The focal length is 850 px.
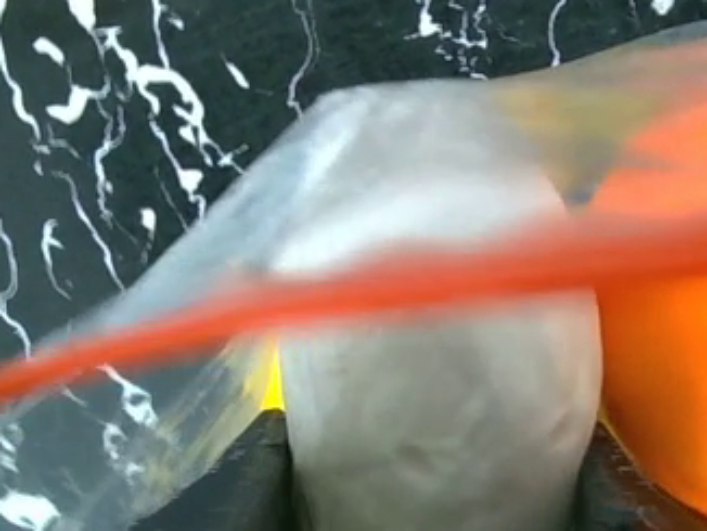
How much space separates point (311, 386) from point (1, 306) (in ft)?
0.779

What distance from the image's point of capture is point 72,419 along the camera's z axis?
0.322m

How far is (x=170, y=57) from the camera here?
30.6 cm

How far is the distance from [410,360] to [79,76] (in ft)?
0.771

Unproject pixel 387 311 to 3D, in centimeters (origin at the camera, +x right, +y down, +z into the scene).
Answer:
(0.5, 0.6, 11.9)

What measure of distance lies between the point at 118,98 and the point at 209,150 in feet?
0.123

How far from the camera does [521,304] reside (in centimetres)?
12.0

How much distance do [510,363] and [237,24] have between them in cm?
21.5

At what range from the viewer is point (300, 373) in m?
0.124

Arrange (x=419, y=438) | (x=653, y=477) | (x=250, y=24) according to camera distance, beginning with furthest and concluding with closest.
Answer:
(x=250, y=24), (x=653, y=477), (x=419, y=438)

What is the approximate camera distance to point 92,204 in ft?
1.036

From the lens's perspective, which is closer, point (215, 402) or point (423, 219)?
point (423, 219)

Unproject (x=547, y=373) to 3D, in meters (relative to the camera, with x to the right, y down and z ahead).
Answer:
(0.028, 0.016, 0.119)

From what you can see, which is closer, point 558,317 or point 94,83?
point 558,317

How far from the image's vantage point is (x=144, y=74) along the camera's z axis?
30.9 centimetres

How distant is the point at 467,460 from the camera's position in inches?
4.66

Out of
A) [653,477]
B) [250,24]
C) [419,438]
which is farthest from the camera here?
[250,24]

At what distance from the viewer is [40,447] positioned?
326mm

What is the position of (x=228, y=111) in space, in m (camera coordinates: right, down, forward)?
(-0.042, -0.052, 0.302)

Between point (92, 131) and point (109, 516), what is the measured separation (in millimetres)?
141

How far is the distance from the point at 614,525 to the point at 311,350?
0.162 ft

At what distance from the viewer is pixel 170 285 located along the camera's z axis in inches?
11.95

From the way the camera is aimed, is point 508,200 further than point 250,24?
No
